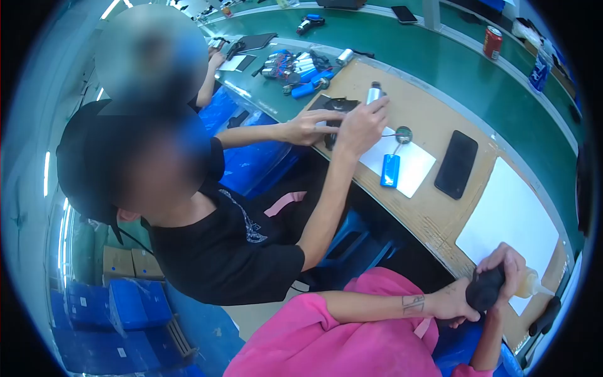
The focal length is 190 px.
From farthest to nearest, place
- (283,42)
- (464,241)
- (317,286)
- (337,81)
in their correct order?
(317,286)
(283,42)
(337,81)
(464,241)

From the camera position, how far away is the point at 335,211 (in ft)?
1.197

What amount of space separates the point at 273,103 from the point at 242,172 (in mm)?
309

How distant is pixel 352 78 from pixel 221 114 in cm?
71.4

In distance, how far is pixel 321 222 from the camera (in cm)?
36.5

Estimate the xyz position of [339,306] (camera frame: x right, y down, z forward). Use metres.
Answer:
(0.075, 0.207, 0.286)

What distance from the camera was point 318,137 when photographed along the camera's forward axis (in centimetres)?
46.0

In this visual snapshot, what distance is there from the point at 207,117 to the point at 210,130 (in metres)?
0.086

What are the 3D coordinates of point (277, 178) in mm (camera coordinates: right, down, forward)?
(-94, -45, 932)

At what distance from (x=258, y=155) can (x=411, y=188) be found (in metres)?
0.554

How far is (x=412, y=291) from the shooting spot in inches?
13.86

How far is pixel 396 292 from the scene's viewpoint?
370mm

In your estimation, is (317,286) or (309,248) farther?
(317,286)

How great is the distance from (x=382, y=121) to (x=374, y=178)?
122 millimetres

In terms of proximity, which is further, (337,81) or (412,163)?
(337,81)

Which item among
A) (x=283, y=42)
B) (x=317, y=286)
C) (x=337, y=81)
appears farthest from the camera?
(x=317, y=286)

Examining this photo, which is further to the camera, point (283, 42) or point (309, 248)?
point (283, 42)

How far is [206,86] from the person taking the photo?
0.775m

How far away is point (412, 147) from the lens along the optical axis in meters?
0.352

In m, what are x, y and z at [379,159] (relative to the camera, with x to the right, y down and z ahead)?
(0.175, -0.061, 0.380)

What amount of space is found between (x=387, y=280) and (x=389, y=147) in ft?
1.026

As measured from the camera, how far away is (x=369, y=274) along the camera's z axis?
0.433 m

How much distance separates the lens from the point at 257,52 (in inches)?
28.90
